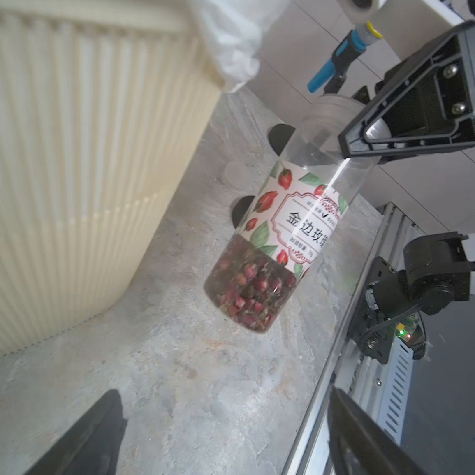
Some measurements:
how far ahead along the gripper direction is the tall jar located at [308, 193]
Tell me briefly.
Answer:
Something like 12.9 centimetres.
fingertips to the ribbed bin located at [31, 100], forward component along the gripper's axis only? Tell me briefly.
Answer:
2.0 centimetres.
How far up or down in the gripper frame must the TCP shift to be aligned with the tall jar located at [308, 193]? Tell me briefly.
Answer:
It's 2.6 centimetres up.
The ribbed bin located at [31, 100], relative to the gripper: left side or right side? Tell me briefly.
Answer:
Left, I think.
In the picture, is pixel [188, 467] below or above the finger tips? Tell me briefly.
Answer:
Pixel [188, 467] appears below the finger tips in the picture.
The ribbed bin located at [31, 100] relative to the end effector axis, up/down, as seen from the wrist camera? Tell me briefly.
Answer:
8.6 centimetres up.
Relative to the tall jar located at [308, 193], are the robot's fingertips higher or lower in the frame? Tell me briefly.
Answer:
In the frame, the robot's fingertips appear lower than the tall jar located at [308, 193].
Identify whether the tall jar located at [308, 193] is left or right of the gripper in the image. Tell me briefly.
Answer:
Right, as far as I can tell.
